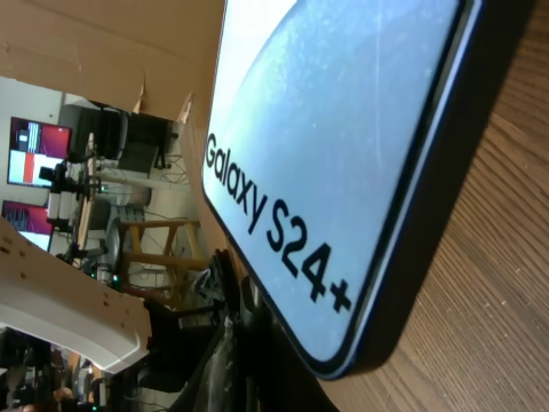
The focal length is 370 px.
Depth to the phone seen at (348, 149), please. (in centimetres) 4.7 centimetres
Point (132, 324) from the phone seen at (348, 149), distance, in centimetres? 38.4 centimetres
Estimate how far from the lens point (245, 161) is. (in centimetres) 7.8 centimetres
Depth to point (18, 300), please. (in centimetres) 28.9 centimetres
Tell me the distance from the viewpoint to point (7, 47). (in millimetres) 647 millimetres
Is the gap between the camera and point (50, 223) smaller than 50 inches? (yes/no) no
